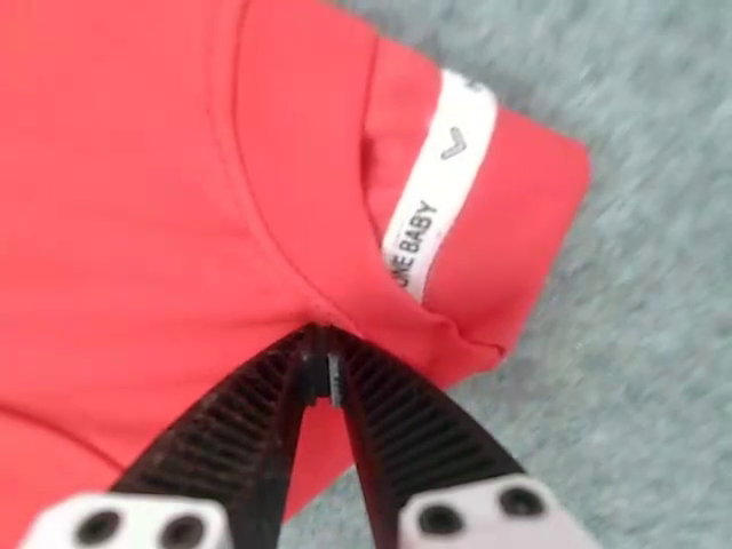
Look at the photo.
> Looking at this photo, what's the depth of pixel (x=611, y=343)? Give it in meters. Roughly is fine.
approximately 0.12 m
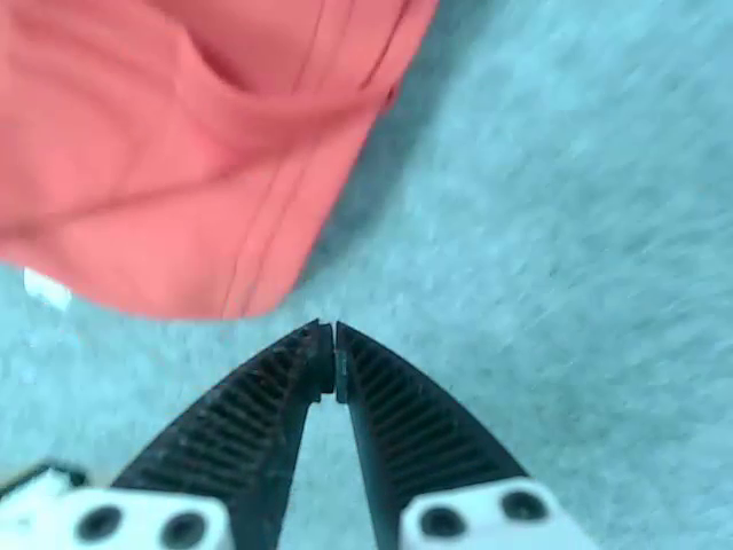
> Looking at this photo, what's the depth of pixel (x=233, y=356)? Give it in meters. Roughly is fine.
approximately 0.21 m
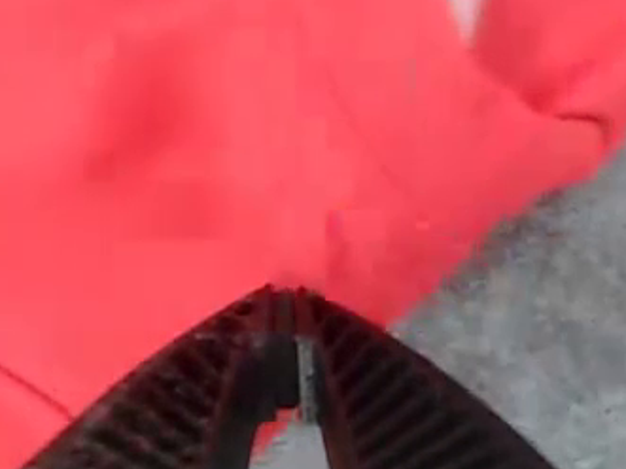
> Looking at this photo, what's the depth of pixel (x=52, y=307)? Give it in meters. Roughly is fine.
approximately 0.13 m
